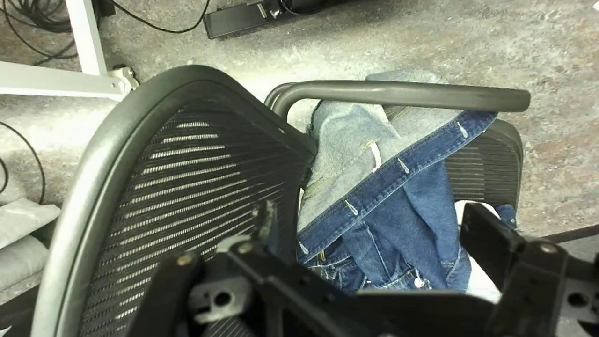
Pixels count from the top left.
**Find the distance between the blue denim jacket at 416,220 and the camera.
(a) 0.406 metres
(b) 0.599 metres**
(b) 0.599 metres

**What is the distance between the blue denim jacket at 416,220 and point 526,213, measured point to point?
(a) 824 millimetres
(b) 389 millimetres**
(a) 824 millimetres

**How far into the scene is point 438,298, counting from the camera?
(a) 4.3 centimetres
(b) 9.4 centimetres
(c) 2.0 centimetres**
(b) 9.4 centimetres

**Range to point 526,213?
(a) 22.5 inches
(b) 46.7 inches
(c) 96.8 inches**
(b) 46.7 inches

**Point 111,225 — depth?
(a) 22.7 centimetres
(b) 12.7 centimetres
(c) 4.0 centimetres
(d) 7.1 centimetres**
(a) 22.7 centimetres

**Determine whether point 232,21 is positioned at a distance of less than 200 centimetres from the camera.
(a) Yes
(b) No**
(a) Yes

